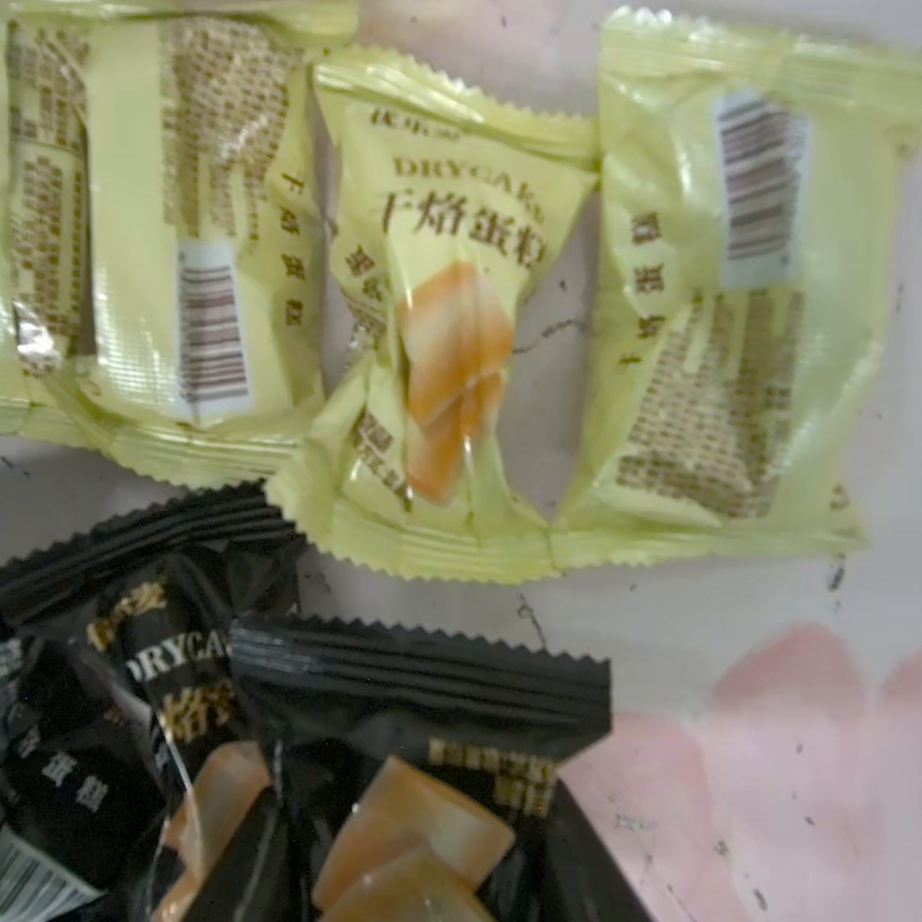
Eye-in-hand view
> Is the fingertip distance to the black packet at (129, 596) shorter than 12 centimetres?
yes
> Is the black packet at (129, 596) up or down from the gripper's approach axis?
up
